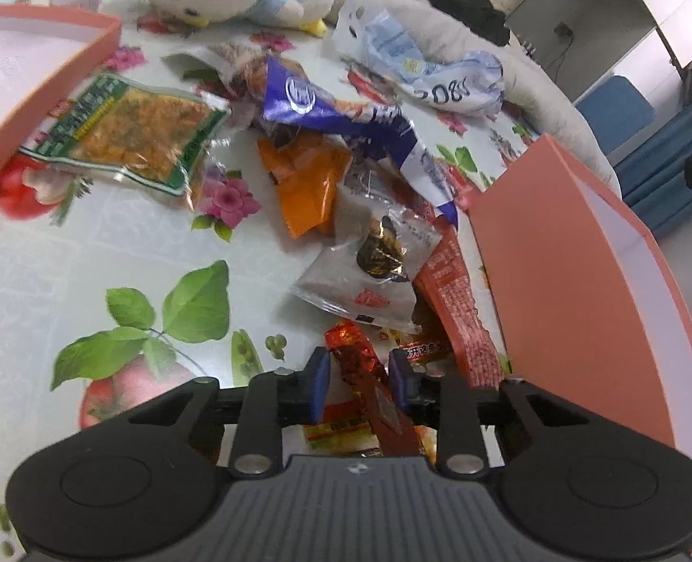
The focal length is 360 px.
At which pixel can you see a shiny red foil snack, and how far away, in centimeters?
(360, 365), 15.1 centimeters

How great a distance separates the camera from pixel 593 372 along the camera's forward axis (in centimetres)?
19.3

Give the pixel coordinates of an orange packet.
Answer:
(308,183)

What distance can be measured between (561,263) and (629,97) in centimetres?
174.5

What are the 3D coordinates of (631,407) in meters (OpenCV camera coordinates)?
(0.175, 0.080, 0.160)

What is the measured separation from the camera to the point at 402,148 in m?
0.218

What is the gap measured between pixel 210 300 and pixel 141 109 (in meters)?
0.155

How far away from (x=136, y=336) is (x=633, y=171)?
8.662 ft

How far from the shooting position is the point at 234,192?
0.222 metres

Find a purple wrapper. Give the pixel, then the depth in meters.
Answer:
[332, 110], 0.180 meters

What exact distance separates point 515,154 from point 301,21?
388 mm

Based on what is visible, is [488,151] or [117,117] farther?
[488,151]

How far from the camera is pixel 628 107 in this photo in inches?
46.12

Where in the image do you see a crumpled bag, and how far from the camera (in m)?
(433, 72), 0.409 m

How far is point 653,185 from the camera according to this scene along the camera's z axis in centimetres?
159.0

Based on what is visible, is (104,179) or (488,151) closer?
(104,179)

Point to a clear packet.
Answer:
(375, 269)

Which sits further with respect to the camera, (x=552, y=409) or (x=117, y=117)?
(x=117, y=117)

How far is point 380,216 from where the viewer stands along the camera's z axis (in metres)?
0.202

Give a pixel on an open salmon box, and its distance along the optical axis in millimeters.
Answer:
(568,279), 228 millimeters

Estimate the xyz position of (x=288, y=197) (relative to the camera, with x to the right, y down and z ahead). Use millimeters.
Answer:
(-36, -52, 222)

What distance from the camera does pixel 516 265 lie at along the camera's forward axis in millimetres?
280

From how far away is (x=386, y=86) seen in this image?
15.89 inches
